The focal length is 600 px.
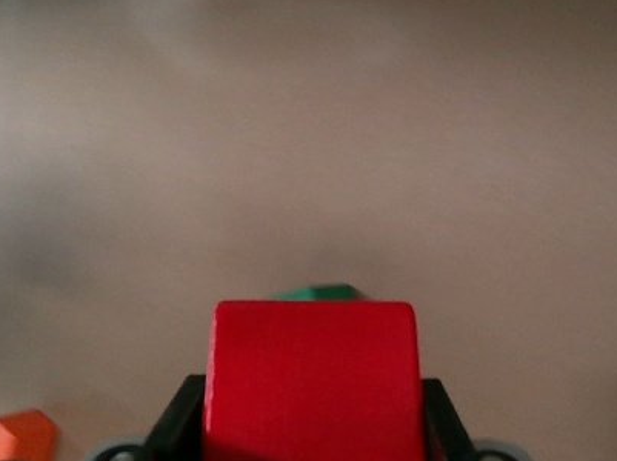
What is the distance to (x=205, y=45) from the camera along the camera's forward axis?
0.58 metres

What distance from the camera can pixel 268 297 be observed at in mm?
519

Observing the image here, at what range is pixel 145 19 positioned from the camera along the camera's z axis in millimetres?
647

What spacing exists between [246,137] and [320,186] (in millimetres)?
98

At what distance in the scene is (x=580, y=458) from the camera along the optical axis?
1.178ft

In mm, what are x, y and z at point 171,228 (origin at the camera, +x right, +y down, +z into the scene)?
(-134, -3, 602)

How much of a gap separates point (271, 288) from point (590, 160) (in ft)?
0.91

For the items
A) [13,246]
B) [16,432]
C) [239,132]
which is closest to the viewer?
[239,132]

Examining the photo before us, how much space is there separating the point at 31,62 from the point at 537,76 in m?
0.66

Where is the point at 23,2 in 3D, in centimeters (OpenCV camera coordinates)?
(-38.2, -30.9, 81.3)

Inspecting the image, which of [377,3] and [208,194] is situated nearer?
[377,3]

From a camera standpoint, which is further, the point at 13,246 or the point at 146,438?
the point at 13,246

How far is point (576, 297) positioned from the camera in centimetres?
36.3

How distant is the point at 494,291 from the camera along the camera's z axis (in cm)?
39.6

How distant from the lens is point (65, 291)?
0.71 metres

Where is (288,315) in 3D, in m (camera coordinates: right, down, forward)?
(-0.005, 0.021, 0.149)

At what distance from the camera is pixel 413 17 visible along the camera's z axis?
44.1 cm

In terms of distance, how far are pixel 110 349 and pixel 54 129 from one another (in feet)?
0.93

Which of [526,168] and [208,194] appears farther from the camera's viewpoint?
[208,194]

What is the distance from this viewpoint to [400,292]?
17.34 inches

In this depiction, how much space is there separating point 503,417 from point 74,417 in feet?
1.61

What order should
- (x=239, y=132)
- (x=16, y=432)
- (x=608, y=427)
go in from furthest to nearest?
(x=16, y=432), (x=239, y=132), (x=608, y=427)

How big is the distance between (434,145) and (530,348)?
0.510 ft
